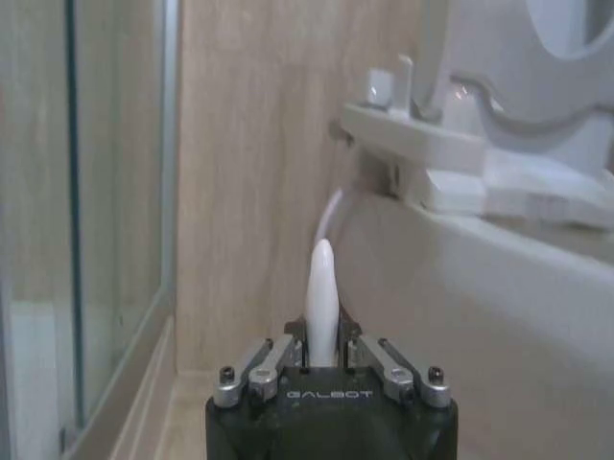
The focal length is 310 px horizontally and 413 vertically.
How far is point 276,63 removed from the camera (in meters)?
0.732

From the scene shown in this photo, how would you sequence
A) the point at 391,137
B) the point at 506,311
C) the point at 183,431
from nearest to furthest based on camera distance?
the point at 506,311 < the point at 391,137 < the point at 183,431

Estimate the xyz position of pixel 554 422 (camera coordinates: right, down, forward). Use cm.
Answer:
(21.4, 12.3, 27.2)

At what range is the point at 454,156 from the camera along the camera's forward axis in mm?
308

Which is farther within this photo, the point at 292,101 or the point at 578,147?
the point at 292,101

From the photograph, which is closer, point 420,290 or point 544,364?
point 544,364

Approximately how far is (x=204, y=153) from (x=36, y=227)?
1.439 feet

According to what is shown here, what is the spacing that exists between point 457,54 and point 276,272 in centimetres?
53.9

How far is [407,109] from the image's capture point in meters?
0.504

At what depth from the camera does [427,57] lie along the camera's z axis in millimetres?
461

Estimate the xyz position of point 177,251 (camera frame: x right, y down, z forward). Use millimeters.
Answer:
(-326, 30, 757)

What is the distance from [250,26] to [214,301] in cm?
50.1

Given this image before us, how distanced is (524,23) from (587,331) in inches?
13.67

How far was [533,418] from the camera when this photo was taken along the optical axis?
0.285 m

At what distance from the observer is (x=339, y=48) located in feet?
2.468

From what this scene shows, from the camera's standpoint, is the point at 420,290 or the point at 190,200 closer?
the point at 420,290

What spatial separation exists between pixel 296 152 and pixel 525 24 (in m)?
0.479

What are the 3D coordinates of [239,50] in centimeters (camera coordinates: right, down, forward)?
(-16.4, -31.9, 71.5)

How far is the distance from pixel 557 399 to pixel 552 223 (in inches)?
11.94

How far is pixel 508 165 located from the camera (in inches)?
19.63

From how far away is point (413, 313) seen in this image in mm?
408

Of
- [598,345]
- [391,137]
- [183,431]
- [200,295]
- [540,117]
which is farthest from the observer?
[200,295]

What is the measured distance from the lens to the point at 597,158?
20.74 inches
